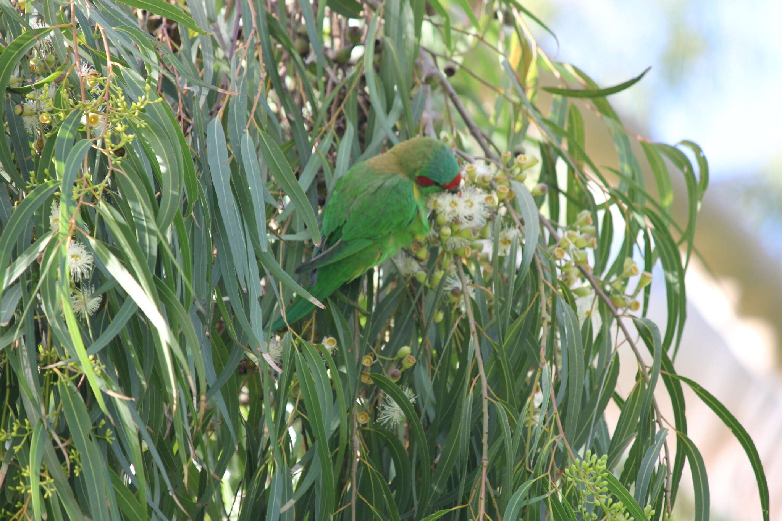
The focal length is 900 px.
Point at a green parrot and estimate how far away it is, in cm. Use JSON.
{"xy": [376, 214], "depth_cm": 71.8}
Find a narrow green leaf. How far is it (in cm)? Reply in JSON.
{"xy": [596, 91], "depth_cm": 83.3}
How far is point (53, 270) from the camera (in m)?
0.50
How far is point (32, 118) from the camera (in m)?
0.61
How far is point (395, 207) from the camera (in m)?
0.72
